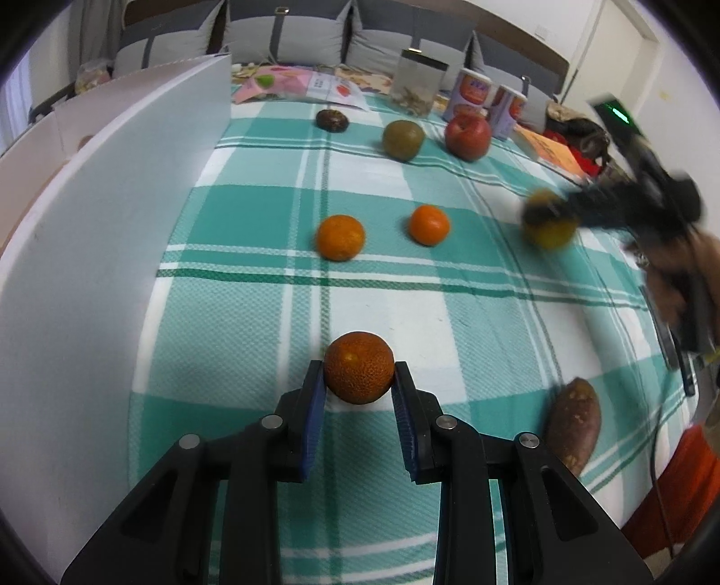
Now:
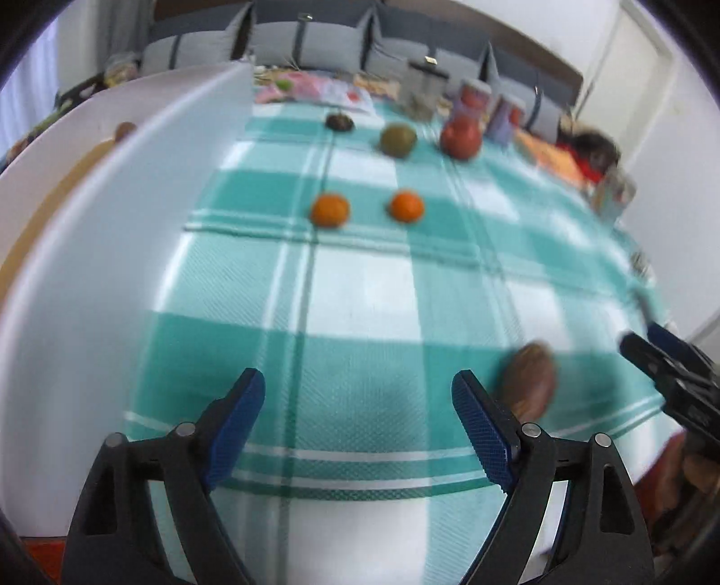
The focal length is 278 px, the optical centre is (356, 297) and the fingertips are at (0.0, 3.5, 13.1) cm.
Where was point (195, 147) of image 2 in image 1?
[166, 158]
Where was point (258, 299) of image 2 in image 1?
[265, 370]
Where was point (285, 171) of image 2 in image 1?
[277, 184]
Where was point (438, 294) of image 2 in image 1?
[477, 336]
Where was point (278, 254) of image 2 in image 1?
[282, 302]
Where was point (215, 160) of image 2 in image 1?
[190, 174]
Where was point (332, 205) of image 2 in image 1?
[342, 230]
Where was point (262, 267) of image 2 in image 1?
[262, 322]
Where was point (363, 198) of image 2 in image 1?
[375, 215]
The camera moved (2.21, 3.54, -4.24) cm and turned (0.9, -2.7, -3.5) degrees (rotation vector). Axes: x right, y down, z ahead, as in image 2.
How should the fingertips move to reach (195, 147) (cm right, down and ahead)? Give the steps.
Same point in image 1: (166, 158)
Lens distortion: too large to triangulate
Estimated depth ≈ 18.6 cm
Right of the camera ≈ -13.9 cm
Down from the camera ≈ -13.0 cm
From the fingertips = (right, down, depth) - fingertips = (-13.9, -13.0, 18.6) - (0.0, 3.5, 13.1) = (-13.9, -16.5, 5.5) cm
Is that point where the fingertips would close? no
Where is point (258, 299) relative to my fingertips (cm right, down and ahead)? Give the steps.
Same point in image 1: (265, 370)
Lens distortion: small
With the camera's turn undone = (265, 370) rotated by (-0.9, 2.7, 3.5) degrees = (275, 368)
Shift in y = 368 - 299 = 69 px
Pixels from centre = 368 - 297 = 71 px
Depth = (focal length × move down - pixels from centre × move ahead) / shift = (278 × 3.54 - 71 × (-4.24)) / 69 = (984.12 - (-301.04)) / 69 = 1285.16 / 69 = 18.6 cm
Right of the camera ≈ -6.8 cm
Down from the camera ≈ 0.2 cm
From the fingertips = (right, down, depth) - fingertips = (-6.8, 0.2, 18.6) - (0.0, 3.5, 13.1) = (-6.8, -3.3, 5.5) cm
Is that point where the fingertips would close? no
